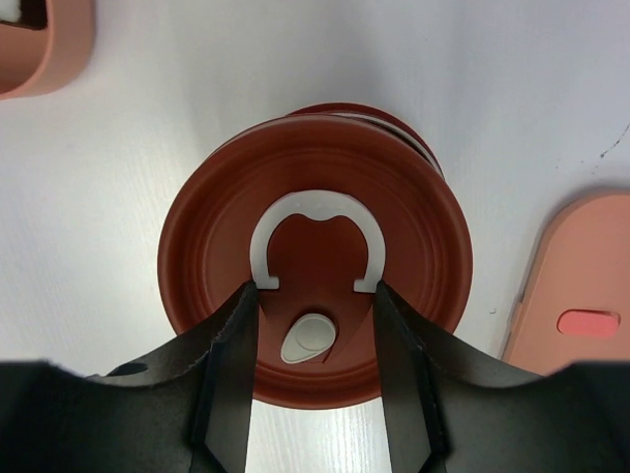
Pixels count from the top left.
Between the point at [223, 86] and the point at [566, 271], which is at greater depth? point at [566, 271]
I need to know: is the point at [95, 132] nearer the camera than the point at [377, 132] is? no
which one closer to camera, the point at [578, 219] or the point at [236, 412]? point at [236, 412]
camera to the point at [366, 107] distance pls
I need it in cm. 22.3
